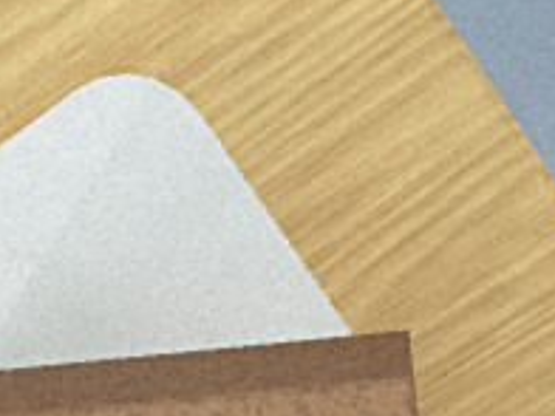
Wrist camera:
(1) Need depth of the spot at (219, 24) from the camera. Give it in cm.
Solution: Roughly 18.7 centimeters from the viewpoint.
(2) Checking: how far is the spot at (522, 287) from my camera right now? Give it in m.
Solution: Roughly 0.184 meters.
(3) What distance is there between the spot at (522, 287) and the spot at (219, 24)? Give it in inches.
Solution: Looks like 2.8 inches.
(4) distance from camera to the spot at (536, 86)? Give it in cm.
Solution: Maybe 109.8 centimeters.
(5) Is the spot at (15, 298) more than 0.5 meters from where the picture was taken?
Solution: nope
